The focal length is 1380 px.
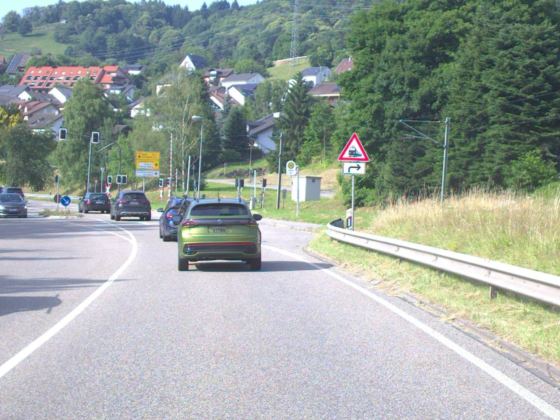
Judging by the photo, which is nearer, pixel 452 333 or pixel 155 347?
pixel 155 347

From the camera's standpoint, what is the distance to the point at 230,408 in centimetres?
1003

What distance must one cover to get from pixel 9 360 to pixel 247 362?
7.21 feet

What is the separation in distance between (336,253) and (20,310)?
15.5 meters

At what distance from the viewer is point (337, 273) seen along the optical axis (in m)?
26.8

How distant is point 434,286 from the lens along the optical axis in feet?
67.4

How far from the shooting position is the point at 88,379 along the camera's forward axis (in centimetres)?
1154

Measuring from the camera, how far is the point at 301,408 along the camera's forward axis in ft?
32.8

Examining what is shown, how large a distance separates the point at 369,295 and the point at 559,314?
20.9ft

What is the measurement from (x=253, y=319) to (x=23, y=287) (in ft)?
23.7

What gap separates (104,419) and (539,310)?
285 inches

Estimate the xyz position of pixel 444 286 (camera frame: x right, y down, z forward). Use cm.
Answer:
(240, 112, 2020)

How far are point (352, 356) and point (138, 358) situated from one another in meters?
2.03

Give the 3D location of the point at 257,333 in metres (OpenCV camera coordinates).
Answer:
(-0.25, 1.36, 15.27)

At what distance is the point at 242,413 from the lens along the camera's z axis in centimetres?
974

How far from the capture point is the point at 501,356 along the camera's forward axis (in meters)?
13.2

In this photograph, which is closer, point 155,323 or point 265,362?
point 265,362

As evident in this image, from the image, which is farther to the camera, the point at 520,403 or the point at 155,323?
the point at 155,323

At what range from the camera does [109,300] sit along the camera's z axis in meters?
20.0

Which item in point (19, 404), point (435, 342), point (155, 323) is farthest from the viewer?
point (155, 323)

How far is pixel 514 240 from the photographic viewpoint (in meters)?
24.9

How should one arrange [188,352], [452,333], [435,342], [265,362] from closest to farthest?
[265,362] < [188,352] < [435,342] < [452,333]

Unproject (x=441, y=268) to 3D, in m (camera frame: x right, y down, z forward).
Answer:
(2.66, 0.95, 22.76)
